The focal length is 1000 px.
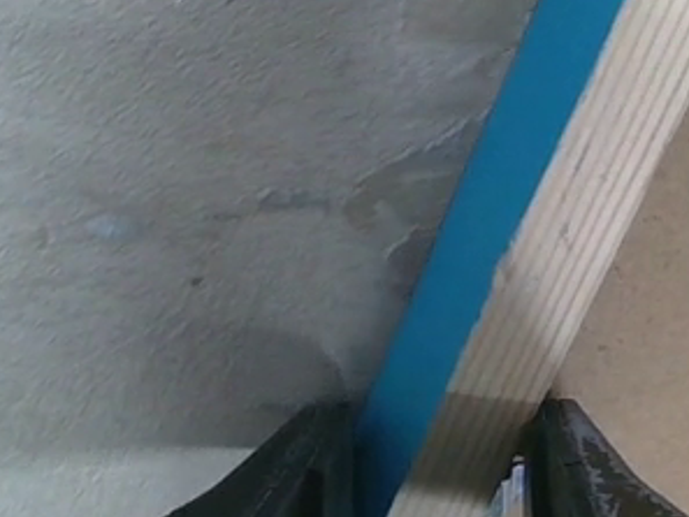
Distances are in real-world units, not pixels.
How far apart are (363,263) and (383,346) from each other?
0.58 inches

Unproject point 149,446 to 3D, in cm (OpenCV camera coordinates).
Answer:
(-2.7, 2.7, 14.8)

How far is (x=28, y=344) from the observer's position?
13.7 centimetres

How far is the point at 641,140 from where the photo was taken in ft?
0.393

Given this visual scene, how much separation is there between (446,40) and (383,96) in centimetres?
1.1

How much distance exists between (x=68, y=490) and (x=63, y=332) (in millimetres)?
27

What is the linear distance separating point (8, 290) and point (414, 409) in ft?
0.178

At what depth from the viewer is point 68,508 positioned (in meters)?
0.151

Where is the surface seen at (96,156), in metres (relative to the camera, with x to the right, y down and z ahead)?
(-0.029, -0.012, 0.126)

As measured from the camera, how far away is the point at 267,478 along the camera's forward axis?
109 mm

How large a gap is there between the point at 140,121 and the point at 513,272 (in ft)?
0.161

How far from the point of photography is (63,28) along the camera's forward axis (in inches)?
4.65

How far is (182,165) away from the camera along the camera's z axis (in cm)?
12.9

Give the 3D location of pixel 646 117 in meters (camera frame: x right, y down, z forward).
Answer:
(0.037, -0.017, 0.119)

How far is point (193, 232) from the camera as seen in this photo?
133 millimetres

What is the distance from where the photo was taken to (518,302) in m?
0.126

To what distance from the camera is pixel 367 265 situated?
0.141 meters

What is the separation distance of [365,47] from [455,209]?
0.085ft
